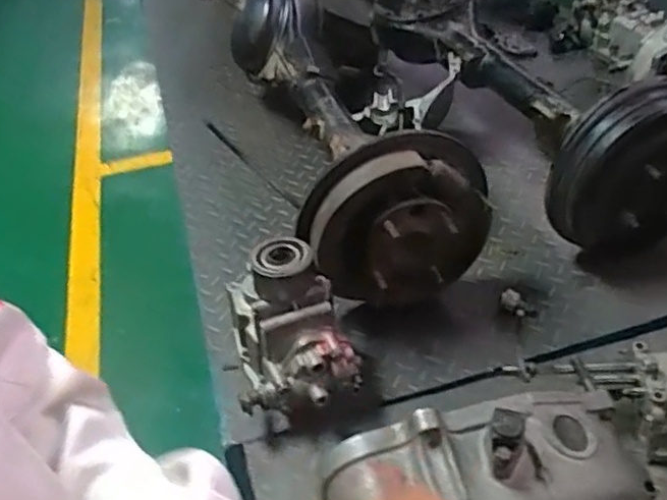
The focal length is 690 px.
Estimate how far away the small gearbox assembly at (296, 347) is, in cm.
85.7
